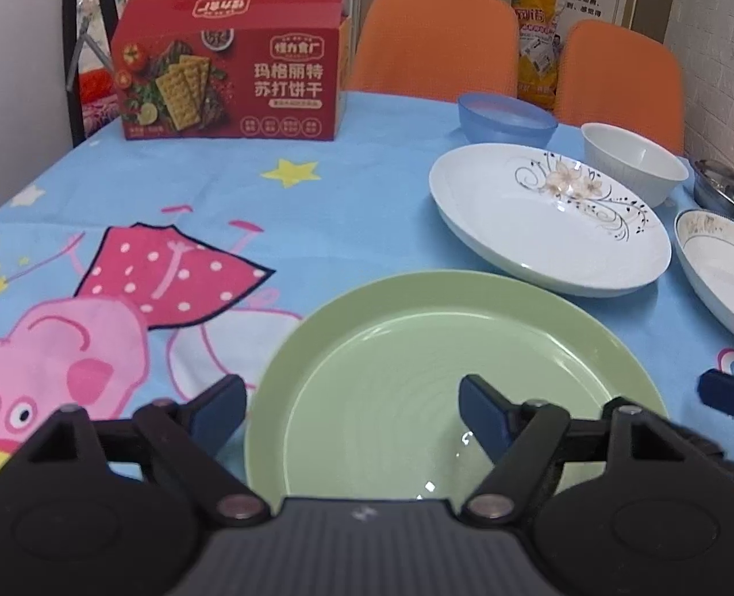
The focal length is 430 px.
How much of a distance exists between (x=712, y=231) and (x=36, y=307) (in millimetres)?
516

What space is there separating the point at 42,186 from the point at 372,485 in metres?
0.38

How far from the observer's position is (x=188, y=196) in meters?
0.29

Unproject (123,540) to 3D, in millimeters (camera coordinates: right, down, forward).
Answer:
(-35, 36, 47)

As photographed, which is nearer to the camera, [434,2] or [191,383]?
[191,383]

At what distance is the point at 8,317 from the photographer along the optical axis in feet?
0.64

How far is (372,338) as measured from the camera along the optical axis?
198 millimetres

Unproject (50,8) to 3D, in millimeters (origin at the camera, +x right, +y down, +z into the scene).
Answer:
(-460, -408, 377)

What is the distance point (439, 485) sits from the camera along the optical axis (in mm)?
152

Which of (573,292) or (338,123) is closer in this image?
(573,292)

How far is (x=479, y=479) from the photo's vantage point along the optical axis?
0.508 feet

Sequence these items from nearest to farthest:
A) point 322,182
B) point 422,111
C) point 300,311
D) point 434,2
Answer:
point 300,311 → point 322,182 → point 422,111 → point 434,2

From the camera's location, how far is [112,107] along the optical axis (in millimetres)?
1153

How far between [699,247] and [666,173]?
0.09 meters

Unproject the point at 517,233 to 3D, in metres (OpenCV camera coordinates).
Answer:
(0.104, -0.044, 0.281)

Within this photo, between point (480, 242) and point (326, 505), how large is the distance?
0.615 feet

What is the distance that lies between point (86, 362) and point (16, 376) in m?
0.05

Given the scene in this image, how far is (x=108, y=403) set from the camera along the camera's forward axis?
0.536 feet

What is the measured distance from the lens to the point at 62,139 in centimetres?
53.4

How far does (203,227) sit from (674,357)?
307 millimetres

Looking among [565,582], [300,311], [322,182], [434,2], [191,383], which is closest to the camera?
[565,582]

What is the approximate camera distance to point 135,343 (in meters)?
0.19
